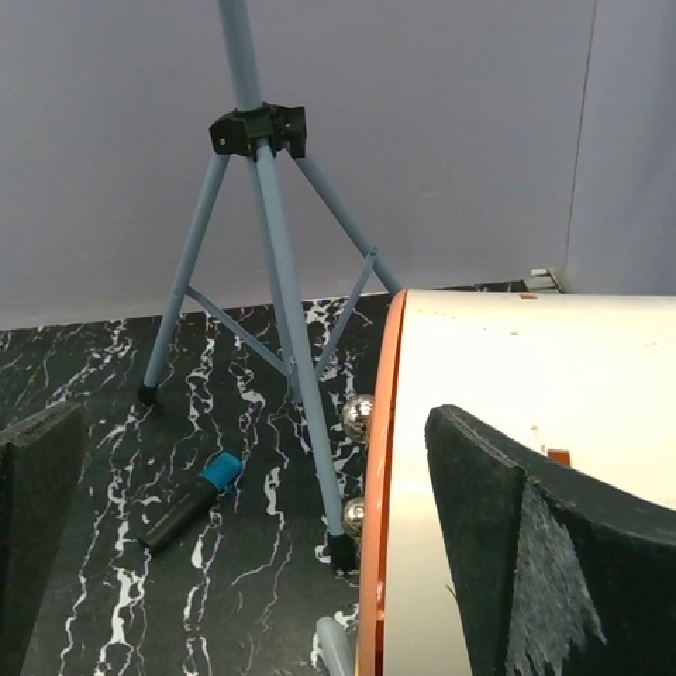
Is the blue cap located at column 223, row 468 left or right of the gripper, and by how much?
left: 43 millimeters

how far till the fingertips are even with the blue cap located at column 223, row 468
about 179 millimeters

